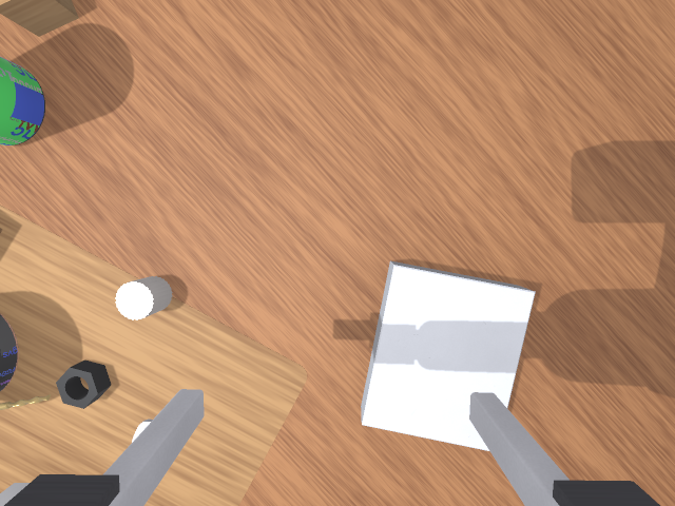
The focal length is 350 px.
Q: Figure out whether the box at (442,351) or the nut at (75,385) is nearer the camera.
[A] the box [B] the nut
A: [A] the box
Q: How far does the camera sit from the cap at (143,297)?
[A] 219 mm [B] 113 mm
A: [A] 219 mm
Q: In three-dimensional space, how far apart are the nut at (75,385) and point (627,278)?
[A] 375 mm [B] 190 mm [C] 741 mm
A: [A] 375 mm
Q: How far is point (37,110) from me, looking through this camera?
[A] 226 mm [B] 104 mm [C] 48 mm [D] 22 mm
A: [A] 226 mm
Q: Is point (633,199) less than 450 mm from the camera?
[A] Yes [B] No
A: [A] Yes
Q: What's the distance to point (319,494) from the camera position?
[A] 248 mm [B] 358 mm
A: [A] 248 mm
